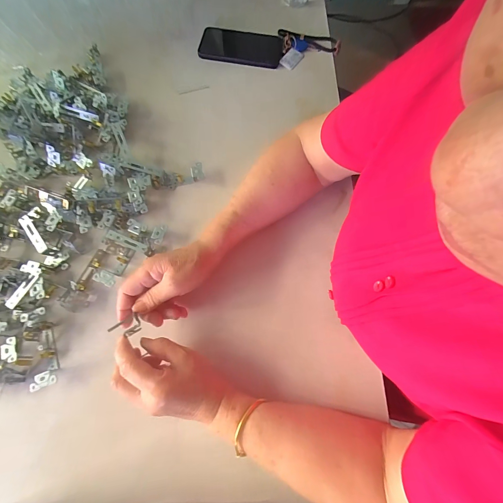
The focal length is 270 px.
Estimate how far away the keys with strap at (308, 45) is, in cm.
54.7
